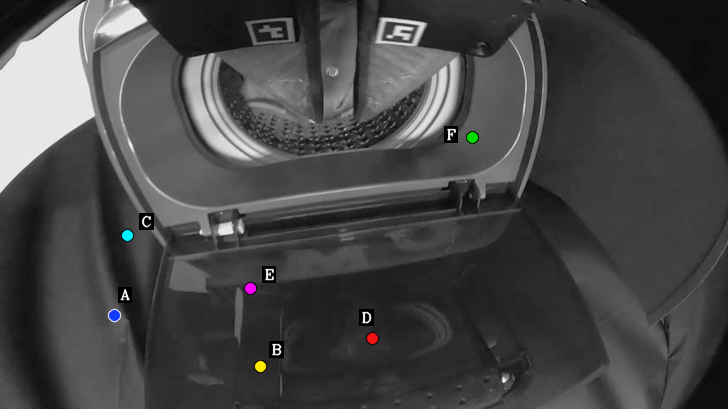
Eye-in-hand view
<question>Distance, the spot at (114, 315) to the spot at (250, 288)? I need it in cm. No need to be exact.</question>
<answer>62</answer>
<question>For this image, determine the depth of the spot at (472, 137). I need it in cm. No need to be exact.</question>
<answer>24</answer>
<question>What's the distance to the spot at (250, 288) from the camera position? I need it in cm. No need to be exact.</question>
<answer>18</answer>
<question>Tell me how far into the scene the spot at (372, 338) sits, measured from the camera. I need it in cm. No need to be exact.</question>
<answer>15</answer>
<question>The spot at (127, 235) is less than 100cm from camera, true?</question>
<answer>yep</answer>
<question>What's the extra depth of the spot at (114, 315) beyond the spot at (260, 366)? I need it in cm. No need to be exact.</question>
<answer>29</answer>
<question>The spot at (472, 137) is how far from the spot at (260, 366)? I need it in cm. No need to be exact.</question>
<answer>27</answer>
